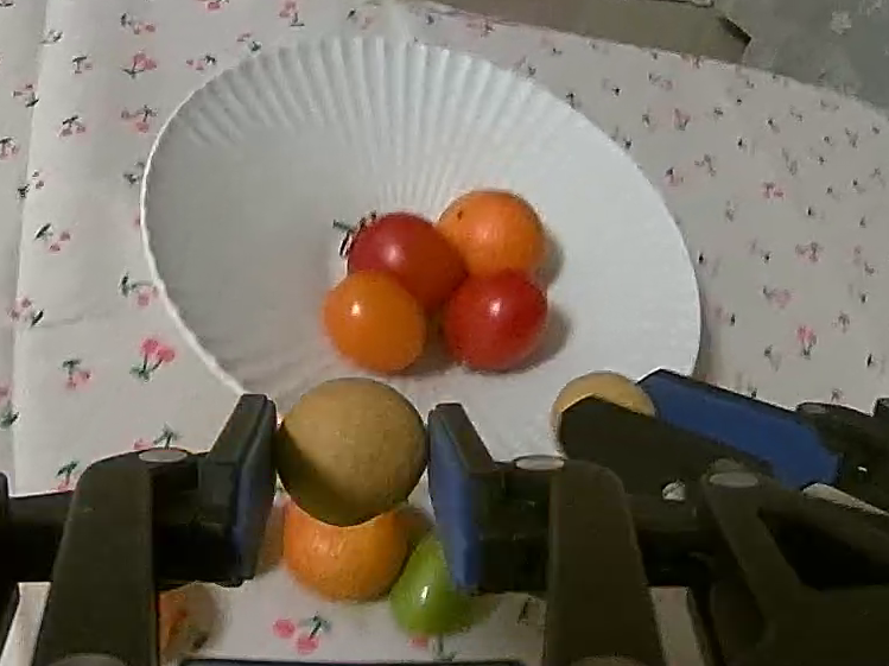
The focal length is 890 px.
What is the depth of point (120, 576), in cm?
7.5
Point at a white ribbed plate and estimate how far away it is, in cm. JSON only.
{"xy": [326, 131], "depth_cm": 36.3}
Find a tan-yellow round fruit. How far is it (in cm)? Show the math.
Location: (353, 446)
Endpoints: (319, 386), (382, 511)
Span in the image = √((382 − 319)² + (511 − 386)²) = 140 px
True span ≈ 2.3 cm
Depth = focal length × true span ÷ span in the image = 890 × 2.3 ÷ 140 = 14.6 cm
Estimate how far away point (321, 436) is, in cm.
13.8
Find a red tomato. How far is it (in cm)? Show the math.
Location: (491, 318)
Endpoints: (442, 321), (545, 321)
Span in the image = 545 − 442 = 103 px
True span ≈ 3.5 cm
Depth = focal length × true span ÷ span in the image = 890 × 3.5 ÷ 103 = 30.2 cm
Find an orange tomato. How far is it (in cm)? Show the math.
Location: (373, 318)
Endpoints: (337, 285), (413, 361)
Span in the image = √((413 − 337)² + (361 − 285)²) = 107 px
True span ≈ 3.6 cm
Depth = focal length × true span ÷ span in the image = 890 × 3.6 ÷ 107 = 29.9 cm
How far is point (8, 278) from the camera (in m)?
0.307
